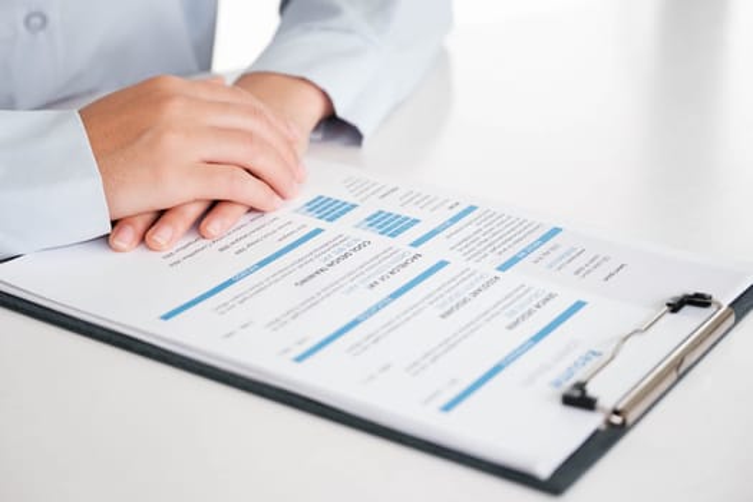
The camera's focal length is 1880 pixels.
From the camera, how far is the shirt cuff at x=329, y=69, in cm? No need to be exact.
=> 147 cm from the camera.
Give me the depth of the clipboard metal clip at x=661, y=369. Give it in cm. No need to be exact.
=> Maybe 105 cm.
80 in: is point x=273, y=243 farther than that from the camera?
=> No
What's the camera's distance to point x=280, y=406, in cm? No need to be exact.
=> It's 106 cm away.
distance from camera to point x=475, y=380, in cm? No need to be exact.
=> Somewhere near 105 cm.
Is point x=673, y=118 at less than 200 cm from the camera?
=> Yes
